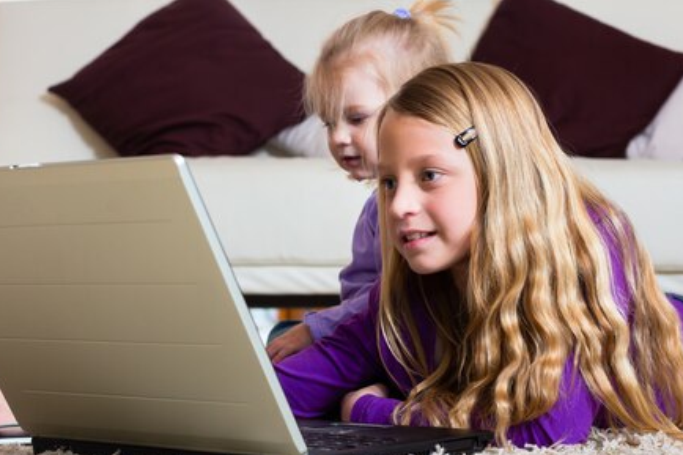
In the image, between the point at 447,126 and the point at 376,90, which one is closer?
the point at 447,126

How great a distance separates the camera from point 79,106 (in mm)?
3035

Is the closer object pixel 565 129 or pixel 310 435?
pixel 310 435

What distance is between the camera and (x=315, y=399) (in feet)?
4.92

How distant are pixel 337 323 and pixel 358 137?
0.25m

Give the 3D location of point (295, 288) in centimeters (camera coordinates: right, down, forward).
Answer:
(-9, 12, 255)

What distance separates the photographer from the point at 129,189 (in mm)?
936

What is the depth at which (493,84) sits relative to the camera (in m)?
1.37

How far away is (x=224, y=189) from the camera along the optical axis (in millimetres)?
2559

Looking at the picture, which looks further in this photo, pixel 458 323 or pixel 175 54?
pixel 175 54

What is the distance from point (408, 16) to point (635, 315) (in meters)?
0.68

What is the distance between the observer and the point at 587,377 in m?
1.32

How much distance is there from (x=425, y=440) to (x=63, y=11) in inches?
91.1

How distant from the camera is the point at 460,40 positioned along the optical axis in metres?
3.07

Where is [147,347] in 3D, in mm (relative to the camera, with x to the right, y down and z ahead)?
(-153, 94, 1039)

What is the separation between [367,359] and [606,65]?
1.70 m

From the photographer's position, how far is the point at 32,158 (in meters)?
3.01

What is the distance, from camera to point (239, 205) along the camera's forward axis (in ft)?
8.35

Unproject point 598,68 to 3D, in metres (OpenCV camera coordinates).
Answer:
(0.60, -0.37, 3.03)

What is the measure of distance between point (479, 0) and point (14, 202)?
7.72 ft

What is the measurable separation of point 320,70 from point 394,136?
0.54 meters

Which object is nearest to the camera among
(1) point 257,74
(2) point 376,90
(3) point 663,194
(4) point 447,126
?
(4) point 447,126

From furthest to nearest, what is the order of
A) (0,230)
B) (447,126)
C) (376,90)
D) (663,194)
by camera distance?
(663,194), (376,90), (447,126), (0,230)
